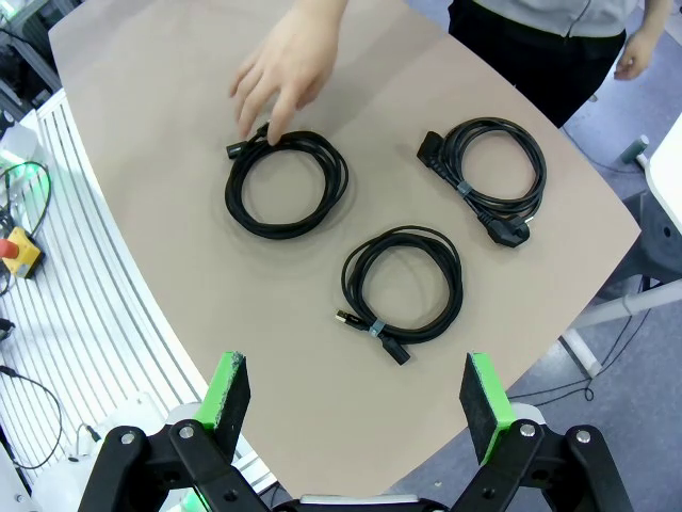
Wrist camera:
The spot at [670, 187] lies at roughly 18.6 in from the camera.
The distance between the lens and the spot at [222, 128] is 20.1 in.
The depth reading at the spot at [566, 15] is 17.4 in.
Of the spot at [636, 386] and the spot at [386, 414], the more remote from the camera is the spot at [636, 386].
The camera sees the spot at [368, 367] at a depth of 16.5 in.
